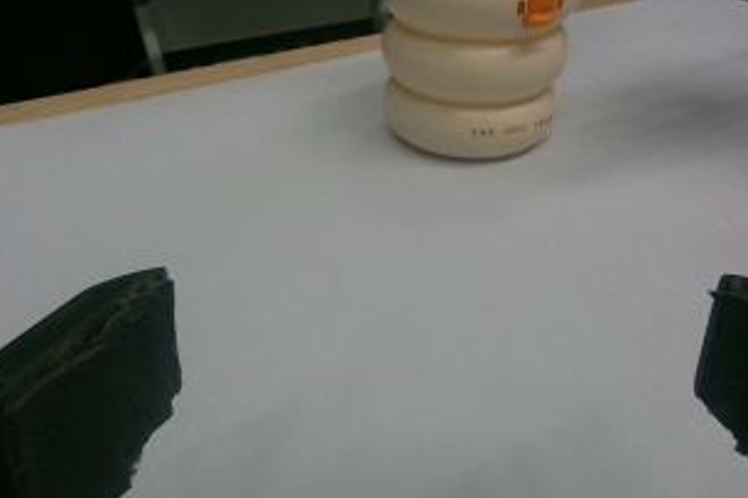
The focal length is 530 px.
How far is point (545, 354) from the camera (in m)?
0.194
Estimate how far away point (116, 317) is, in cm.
7.3
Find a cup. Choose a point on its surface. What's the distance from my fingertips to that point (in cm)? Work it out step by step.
Where the fingertips would meet: at (433, 308), depth ≈ 11.4 cm
Cup: at (474, 69), depth ≈ 26.3 cm
Ahead = object depth - fingertip depth = 26.3 - 11.4 = 14.9 cm
Right of the fingertips ≈ 3.3 cm
Down from the fingertips ≈ -10.8 cm
Distance = √(ahead² + right² + down²) = √(14.9² + 3.3² + (-10.8)²) = 18.7 cm
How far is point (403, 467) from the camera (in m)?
0.161
